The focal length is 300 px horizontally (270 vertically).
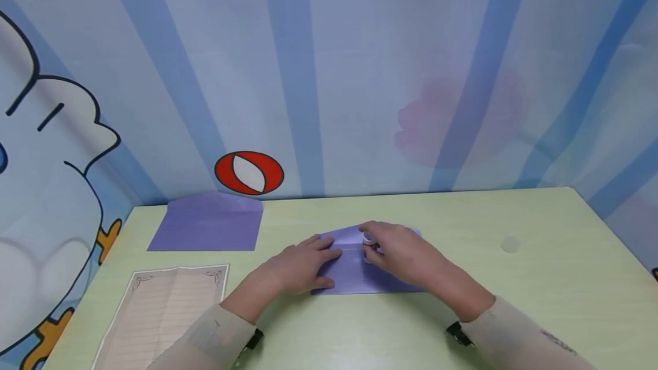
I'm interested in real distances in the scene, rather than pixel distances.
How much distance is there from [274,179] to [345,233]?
19.9 centimetres

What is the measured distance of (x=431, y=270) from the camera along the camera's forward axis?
408 millimetres

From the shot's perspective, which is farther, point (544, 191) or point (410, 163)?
point (544, 191)

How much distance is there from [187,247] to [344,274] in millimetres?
317

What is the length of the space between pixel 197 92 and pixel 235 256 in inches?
13.21

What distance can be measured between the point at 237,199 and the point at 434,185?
1.447ft

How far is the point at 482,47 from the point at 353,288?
0.465 m

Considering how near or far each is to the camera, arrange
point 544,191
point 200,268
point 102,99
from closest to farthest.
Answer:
point 102,99 → point 200,268 → point 544,191

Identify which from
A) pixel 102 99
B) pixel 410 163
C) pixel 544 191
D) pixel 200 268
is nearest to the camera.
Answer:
pixel 102 99

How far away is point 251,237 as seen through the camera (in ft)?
1.999

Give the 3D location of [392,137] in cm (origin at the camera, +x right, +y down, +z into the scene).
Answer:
(12.0, -9.9, 56.9)

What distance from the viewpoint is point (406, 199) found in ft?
2.221

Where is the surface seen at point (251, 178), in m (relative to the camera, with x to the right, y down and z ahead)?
(-0.165, -0.015, 0.638)

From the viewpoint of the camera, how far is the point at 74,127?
51.7 centimetres

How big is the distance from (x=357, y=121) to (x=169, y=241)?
1.486ft

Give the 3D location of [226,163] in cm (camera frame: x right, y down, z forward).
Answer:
(-20.9, -4.8, 60.4)

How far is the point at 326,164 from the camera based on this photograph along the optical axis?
0.613 metres

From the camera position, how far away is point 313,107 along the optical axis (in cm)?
50.5

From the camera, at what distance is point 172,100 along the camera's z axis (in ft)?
1.583

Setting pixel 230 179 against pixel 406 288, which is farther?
pixel 230 179

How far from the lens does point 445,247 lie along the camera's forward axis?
0.563 m

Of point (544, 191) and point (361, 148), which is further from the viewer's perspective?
point (544, 191)

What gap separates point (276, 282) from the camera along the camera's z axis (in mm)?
426
